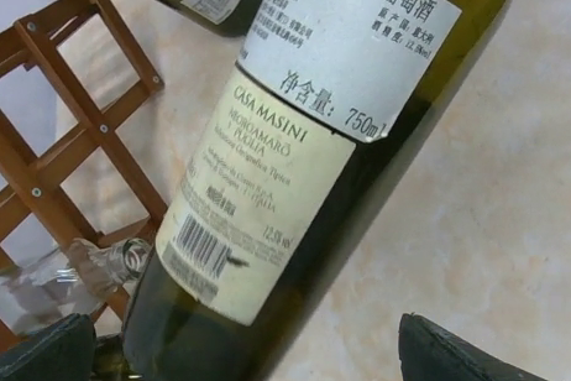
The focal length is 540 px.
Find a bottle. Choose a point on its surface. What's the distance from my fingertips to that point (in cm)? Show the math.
Where the fingertips would meet: pixel (243, 331), depth ≈ 14.9 cm
Bottle: pixel (367, 36), depth ≈ 15.4 cm
Ahead = object depth − fingertip depth = 15.4 − 14.9 = 0.5 cm
Right of the fingertips ≈ 3.6 cm
Down from the fingertips ≈ -8.5 cm
Total distance = √(ahead² + right² + down²) = √(0.5² + 3.6² + (-8.5)²) = 9.2 cm
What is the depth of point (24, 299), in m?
0.42
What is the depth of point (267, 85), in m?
0.17
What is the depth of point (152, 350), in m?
0.22
